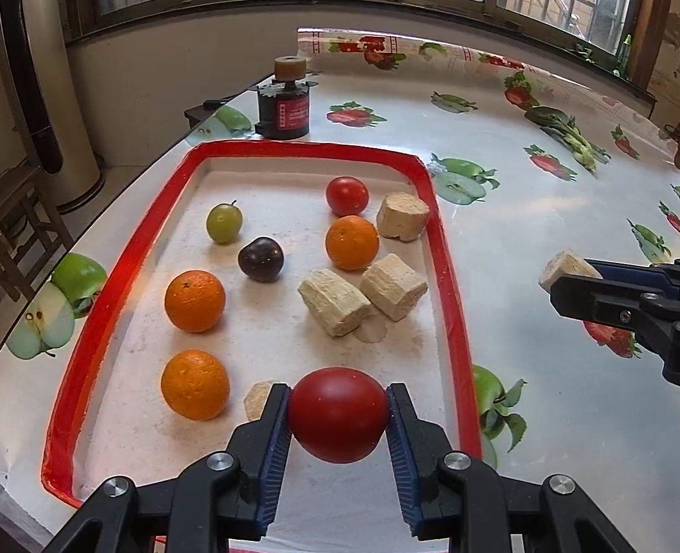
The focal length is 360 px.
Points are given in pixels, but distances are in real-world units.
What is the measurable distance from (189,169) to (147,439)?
0.737ft

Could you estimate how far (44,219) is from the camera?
4.025ft

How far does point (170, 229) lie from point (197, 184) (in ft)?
0.208

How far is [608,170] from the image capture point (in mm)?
430

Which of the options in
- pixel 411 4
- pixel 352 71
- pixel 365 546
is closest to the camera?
pixel 365 546

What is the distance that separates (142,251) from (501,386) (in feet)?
0.812

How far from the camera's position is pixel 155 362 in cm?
18.1

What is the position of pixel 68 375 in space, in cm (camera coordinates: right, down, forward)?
(-14.2, 4.8, 14.0)

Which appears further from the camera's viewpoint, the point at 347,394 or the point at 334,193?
the point at 334,193

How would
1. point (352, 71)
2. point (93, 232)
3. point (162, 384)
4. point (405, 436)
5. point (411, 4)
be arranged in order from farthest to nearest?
point (411, 4) > point (352, 71) > point (93, 232) > point (162, 384) > point (405, 436)

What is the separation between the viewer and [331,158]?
30.8 centimetres

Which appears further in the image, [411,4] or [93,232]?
[411,4]

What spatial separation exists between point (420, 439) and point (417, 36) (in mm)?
1405

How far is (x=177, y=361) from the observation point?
153mm

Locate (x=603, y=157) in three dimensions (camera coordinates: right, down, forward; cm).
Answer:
(45.2, -21.4, 46.5)

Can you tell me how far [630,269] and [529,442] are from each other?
10.9cm

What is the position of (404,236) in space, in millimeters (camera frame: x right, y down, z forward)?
(47, -30, 256)

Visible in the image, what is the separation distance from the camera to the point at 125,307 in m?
0.198

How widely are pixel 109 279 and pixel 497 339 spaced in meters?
0.245

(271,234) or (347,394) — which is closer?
(347,394)

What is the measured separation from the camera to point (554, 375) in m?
0.193

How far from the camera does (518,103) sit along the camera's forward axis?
0.547m

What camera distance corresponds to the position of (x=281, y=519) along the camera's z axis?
133 millimetres
